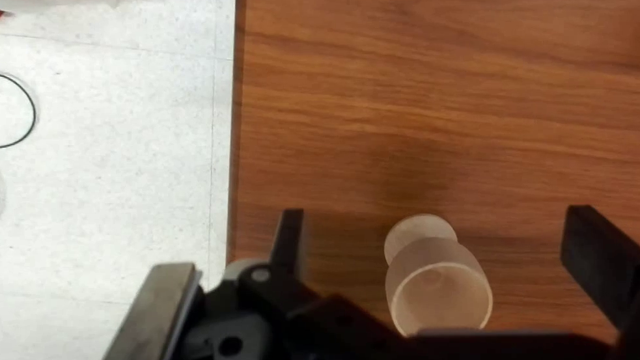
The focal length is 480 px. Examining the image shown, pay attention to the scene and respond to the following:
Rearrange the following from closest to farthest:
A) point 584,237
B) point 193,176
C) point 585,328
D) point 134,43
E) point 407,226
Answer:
1. point 584,237
2. point 407,226
3. point 585,328
4. point 134,43
5. point 193,176

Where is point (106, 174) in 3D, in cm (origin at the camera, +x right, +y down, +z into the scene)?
(-46.2, -1.3, 107.8)

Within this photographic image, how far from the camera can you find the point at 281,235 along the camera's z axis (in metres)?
0.14

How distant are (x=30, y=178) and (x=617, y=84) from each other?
1164 mm

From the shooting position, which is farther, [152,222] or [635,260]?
[152,222]

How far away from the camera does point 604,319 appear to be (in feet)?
0.90

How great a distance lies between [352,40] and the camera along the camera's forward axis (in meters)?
0.23

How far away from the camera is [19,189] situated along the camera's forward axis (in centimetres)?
110.3

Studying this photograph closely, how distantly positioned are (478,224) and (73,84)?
3.240 ft

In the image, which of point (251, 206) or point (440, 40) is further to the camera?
point (251, 206)

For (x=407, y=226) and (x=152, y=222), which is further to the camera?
(x=152, y=222)

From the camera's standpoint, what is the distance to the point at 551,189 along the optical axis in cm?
24.9

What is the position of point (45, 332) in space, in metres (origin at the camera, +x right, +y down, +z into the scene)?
(-0.665, 0.372, 1.223)

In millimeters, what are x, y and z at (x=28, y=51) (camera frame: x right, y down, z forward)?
(-580, -259, 1001)

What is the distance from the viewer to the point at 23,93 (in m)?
1.03

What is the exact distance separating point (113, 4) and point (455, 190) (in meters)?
0.86

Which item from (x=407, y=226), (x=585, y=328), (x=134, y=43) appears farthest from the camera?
(x=134, y=43)

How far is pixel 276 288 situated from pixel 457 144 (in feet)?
0.53

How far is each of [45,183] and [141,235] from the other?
0.23m

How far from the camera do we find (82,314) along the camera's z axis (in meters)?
1.20

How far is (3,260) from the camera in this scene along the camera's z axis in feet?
3.82

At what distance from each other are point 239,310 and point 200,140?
96.7cm

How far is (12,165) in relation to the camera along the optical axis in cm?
108.7
